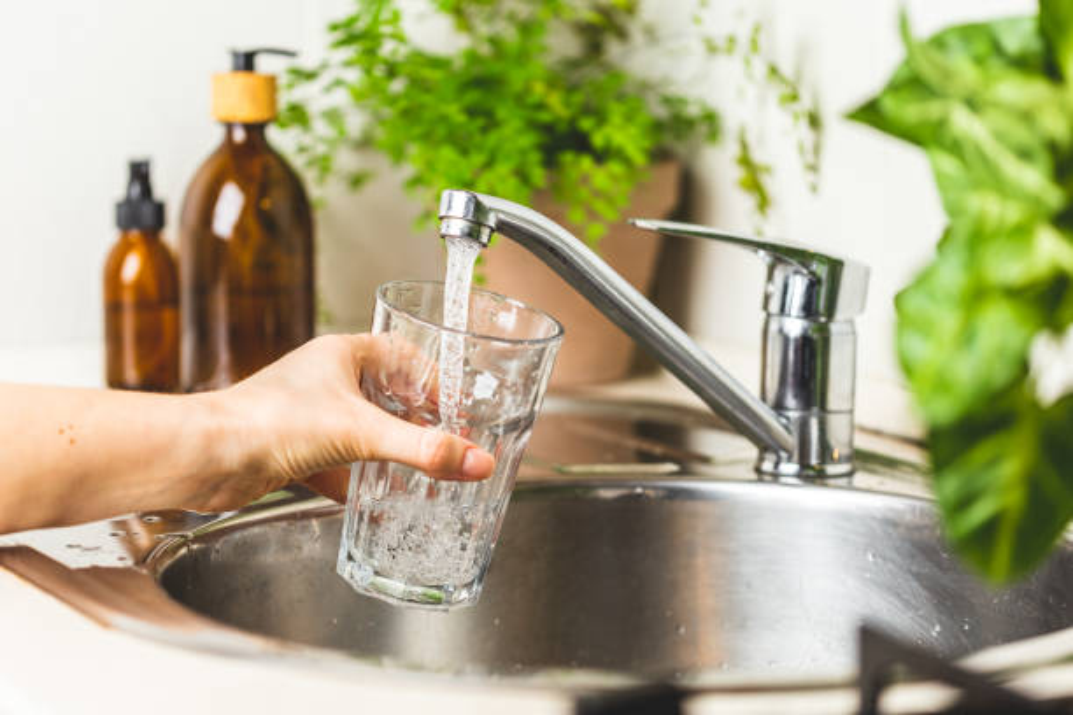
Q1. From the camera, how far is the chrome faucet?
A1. 954 millimetres.

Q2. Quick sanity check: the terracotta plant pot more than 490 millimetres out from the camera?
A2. Yes.

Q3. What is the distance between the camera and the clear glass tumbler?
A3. 820 millimetres.

